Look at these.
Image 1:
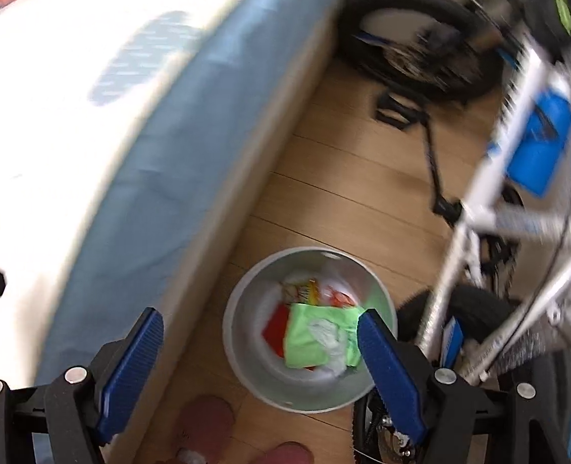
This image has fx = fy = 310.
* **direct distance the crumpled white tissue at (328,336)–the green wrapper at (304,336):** 0.047 m
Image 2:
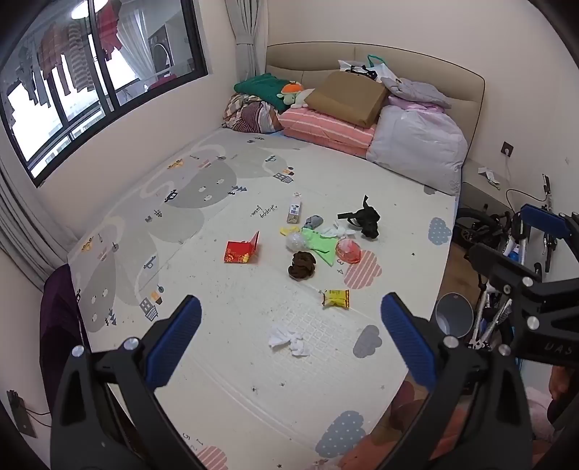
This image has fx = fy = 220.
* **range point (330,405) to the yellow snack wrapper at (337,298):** 0.307 m
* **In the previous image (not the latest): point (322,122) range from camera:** 0.784 m
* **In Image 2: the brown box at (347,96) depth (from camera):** 0.985 m
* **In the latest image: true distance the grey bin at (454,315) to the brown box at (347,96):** 1.256 m
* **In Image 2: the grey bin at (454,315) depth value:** 0.835 m
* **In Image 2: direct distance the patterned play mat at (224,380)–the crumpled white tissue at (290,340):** 0.221 m
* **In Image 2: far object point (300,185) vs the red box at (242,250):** Point (300,185)
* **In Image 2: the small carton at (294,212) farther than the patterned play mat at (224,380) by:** 0.317 m
